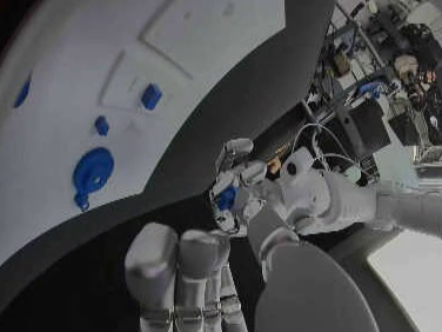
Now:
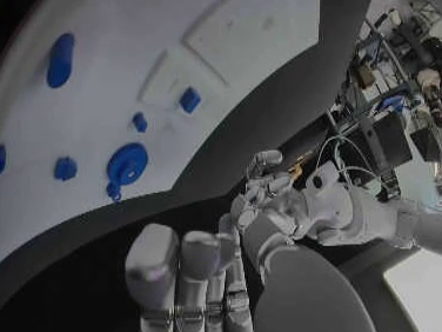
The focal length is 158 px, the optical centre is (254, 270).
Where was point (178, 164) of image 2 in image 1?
[146, 165]
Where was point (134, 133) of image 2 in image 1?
[97, 137]
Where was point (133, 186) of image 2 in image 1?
[101, 193]
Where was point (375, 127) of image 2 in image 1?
[352, 115]
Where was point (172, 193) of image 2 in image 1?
[143, 196]
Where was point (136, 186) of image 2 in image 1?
[104, 192]
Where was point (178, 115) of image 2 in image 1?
[140, 114]
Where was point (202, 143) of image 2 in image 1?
[170, 140]
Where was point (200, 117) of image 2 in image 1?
[164, 113]
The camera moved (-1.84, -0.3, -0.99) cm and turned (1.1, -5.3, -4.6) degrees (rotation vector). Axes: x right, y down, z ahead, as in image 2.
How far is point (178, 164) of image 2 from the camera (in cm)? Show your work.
Same point in image 1: (146, 165)
Lens distortion: too large to triangulate
Depth by eye ≈ 26.9 cm
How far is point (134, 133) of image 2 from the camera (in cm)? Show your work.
Same point in image 1: (97, 137)
Lens distortion: too large to triangulate
Depth by eye ≈ 13.4 cm
